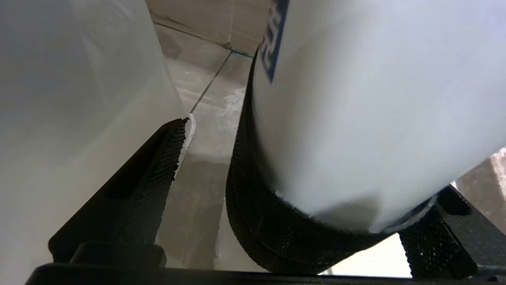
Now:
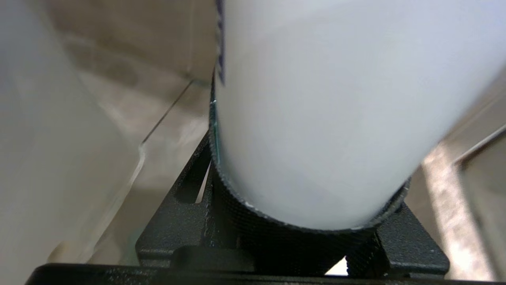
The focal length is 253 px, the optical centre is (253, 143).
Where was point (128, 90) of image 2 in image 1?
[172, 60]
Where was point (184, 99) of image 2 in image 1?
[225, 70]
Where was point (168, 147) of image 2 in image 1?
[216, 115]
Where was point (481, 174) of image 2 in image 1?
out of view
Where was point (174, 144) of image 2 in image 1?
[222, 112]
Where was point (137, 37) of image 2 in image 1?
[179, 5]
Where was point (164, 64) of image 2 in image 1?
[205, 33]
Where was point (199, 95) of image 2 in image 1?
[240, 66]
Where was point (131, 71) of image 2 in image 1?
[172, 42]
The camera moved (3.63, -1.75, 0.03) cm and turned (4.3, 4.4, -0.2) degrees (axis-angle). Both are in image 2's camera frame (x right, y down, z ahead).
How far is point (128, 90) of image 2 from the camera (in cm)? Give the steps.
Same point in image 1: (172, 60)
Lens distortion: small
With the camera's turn undone = (172, 60) rotated by (-4.3, -4.4, 0.2) degrees = (152, 78)
Disparity in x = 152 - 128 = 24 px
Pixels from centre = 152 - 253 = -101 px
Depth = (focal length * move right - pixels from centre * move ahead) / disparity = (253 * 3.63 - (-101) * 0.03) / 24 = (918.39 - (-3.03)) / 24 = 921.42 / 24 = 38.4 cm
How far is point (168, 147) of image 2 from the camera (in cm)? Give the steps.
Same point in image 1: (216, 115)
Lens distortion: small
With the camera's turn undone = (216, 115) rotated by (-4.3, -4.4, 0.2) degrees = (196, 134)
Disparity in x = 196 - 168 = 28 px
Pixels from centre = 196 - 253 = -57 px
Depth = (focal length * move right - pixels from centre * move ahead) / disparity = (253 * 3.63 - (-57) * 0.03) / 28 = (918.39 - (-1.71)) / 28 = 920.1 / 28 = 32.9 cm
